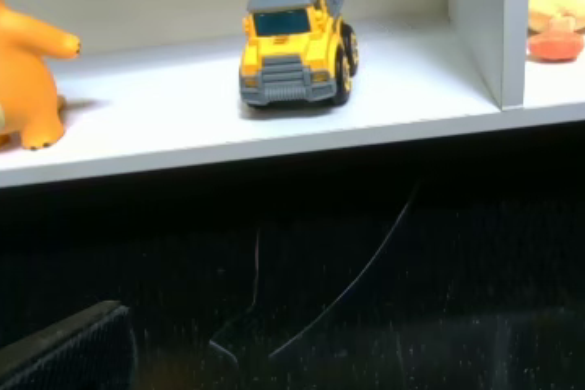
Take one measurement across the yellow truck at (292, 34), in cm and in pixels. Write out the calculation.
True span ≈ 7.1 cm
Endpoints: (248, 35), (354, 33)
Span in the image = √((354 - 248)² + (35 - 33)²) = 106 px
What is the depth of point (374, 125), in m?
0.300
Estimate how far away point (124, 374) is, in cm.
9.8
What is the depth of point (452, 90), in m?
0.324
